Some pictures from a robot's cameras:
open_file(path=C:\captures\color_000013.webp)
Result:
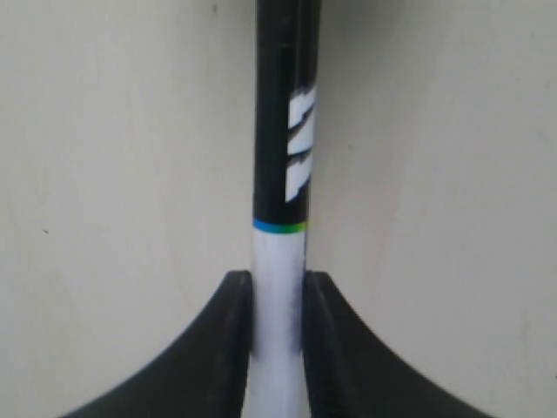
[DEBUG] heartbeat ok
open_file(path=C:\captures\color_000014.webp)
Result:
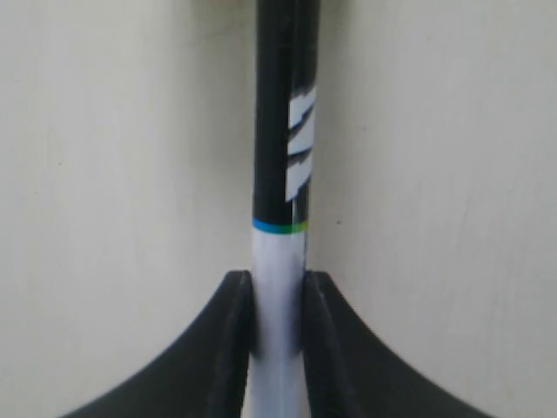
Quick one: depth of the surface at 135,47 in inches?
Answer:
Roughly 6.4 inches.
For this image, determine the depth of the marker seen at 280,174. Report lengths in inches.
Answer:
Roughly 3.8 inches.
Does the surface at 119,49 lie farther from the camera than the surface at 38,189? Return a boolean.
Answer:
False
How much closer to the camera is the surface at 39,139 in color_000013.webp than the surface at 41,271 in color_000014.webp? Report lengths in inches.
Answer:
1.6 inches.
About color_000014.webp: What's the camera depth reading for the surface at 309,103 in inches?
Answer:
Roughly 3.8 inches.
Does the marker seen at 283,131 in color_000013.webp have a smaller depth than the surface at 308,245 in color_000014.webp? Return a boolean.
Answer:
True
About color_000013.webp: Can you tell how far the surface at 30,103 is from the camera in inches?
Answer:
Roughly 6.5 inches.
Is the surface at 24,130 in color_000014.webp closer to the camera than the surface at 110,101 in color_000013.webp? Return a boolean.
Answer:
False
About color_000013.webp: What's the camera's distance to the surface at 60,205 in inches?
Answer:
Roughly 7.0 inches.
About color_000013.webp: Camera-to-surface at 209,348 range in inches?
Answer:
Roughly 3.0 inches.
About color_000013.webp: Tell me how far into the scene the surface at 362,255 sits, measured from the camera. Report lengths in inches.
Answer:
Roughly 5.7 inches.
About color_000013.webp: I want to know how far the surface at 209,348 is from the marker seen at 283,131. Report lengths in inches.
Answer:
Roughly 1.8 inches.
